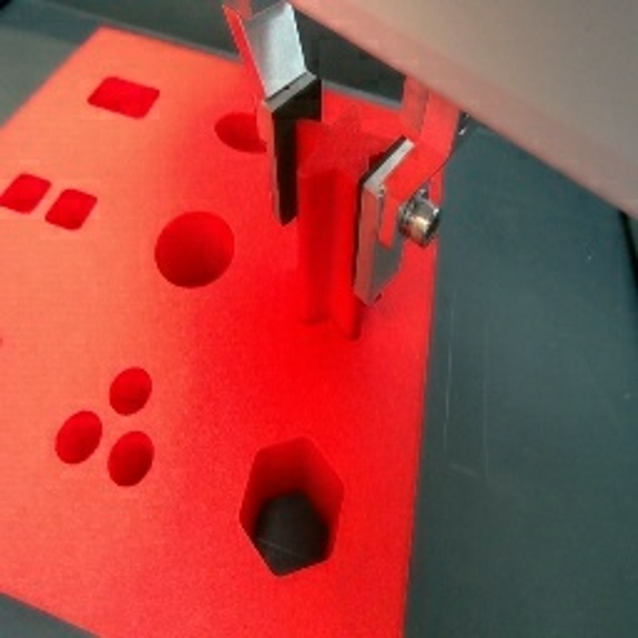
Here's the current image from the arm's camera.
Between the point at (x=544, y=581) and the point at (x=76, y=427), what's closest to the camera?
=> The point at (x=76, y=427).
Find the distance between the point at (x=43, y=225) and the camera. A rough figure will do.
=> About 18 cm.
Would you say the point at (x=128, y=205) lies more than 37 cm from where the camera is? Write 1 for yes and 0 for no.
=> 0
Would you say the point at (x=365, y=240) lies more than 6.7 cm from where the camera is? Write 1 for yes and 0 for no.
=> 1
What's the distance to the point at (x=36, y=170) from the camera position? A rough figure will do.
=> About 19 cm.
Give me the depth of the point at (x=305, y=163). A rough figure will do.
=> About 12 cm.
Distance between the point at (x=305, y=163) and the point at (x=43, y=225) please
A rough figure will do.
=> About 13 cm.
